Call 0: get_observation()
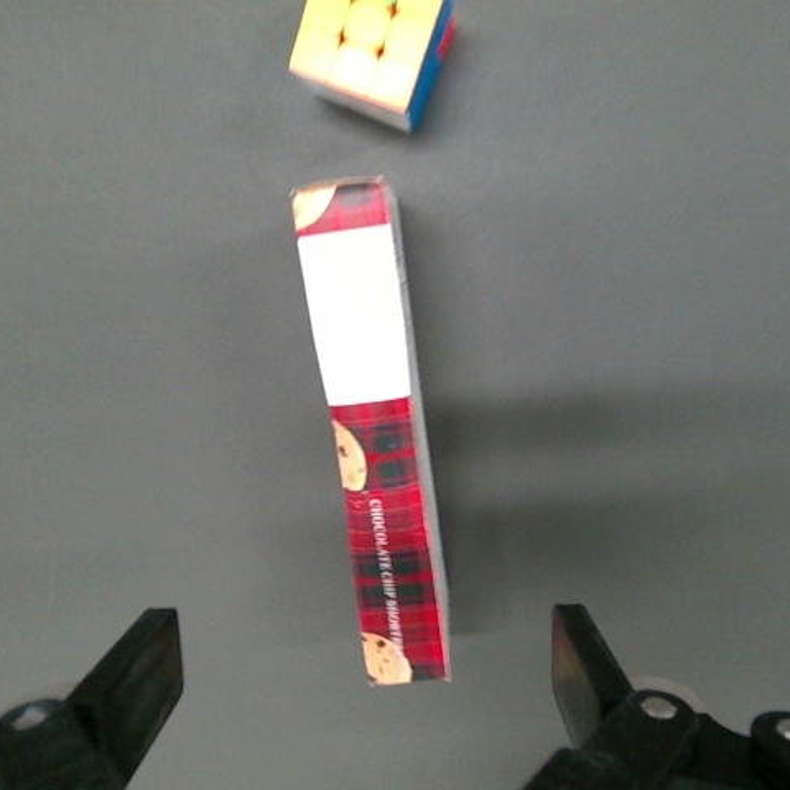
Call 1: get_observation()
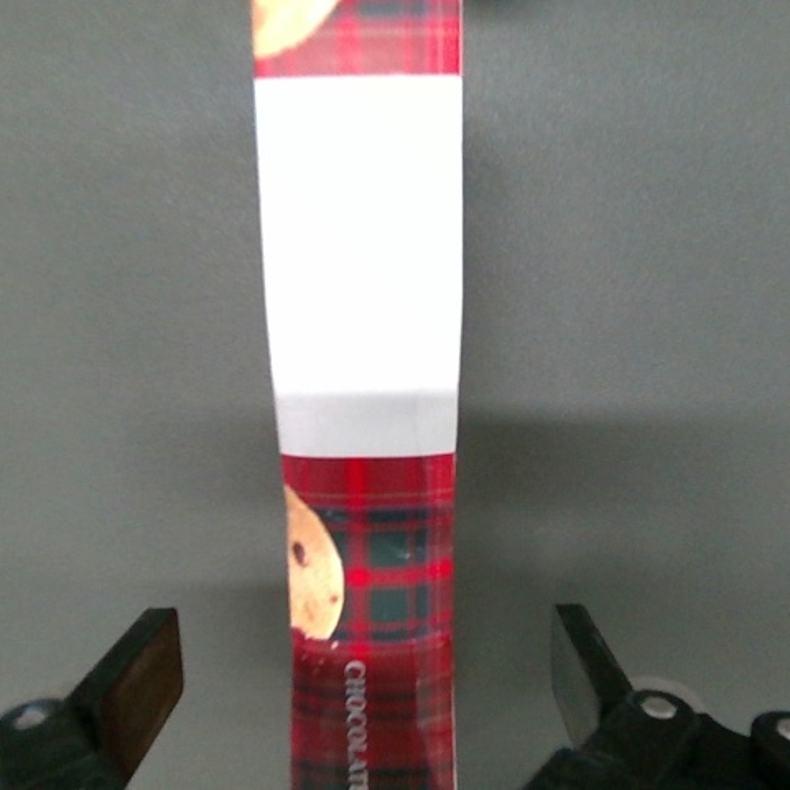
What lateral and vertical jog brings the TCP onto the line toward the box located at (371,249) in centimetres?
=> right by 0.4 / up by 8.8
